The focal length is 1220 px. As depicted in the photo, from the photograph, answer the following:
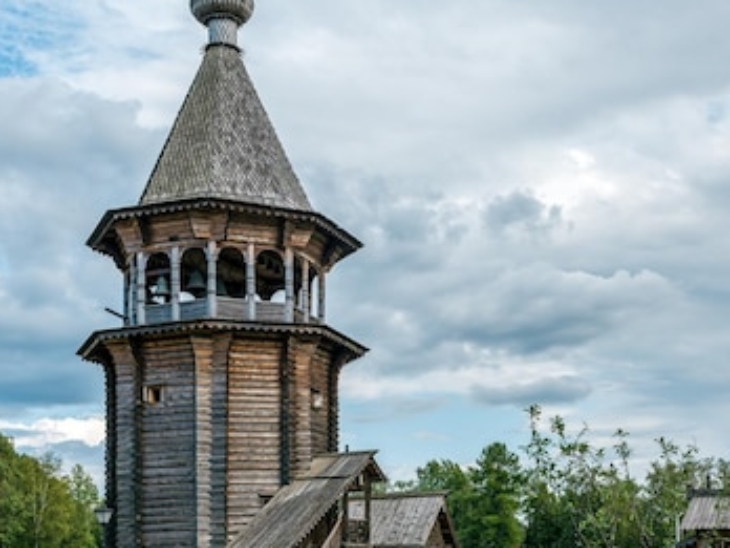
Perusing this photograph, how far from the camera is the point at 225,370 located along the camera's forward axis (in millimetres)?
34070

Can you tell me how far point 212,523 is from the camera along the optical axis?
33.6 meters

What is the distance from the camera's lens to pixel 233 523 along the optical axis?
33508 mm

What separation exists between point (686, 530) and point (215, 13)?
2175 cm

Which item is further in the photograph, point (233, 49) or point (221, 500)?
point (233, 49)

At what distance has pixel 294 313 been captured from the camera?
35780 mm

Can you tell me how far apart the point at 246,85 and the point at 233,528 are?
14088 millimetres

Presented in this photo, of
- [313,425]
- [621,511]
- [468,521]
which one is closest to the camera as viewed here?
[621,511]

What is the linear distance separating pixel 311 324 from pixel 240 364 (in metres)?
2.44

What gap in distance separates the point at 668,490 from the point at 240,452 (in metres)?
20.4

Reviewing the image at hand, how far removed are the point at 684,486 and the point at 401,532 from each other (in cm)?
2179

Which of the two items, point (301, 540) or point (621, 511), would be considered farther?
point (301, 540)

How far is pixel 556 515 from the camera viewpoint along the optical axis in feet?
55.4

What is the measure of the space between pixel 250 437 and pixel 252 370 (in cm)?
187

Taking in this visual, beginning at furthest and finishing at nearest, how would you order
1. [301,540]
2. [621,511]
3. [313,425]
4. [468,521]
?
[468,521], [313,425], [301,540], [621,511]

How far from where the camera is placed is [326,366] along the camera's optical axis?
123 ft

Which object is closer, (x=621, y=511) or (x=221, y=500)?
(x=621, y=511)

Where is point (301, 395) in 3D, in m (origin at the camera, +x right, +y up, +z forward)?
(-1.84, -3.51, 35.29)

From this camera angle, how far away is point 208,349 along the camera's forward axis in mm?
33975

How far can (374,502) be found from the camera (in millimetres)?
38290

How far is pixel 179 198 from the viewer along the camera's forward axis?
35066mm

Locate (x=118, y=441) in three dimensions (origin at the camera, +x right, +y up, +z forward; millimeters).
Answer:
(-7134, -4867, 35658)

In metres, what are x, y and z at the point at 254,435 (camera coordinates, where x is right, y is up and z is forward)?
(-3.07, -4.51, 34.22)
